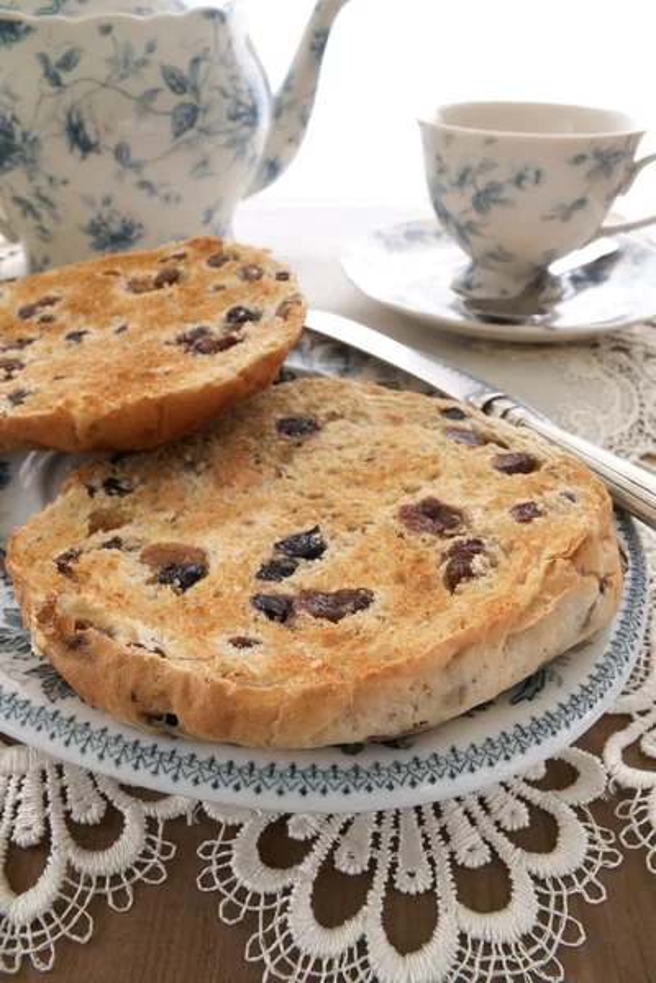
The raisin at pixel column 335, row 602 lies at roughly twenty-four centimetres from the camera.
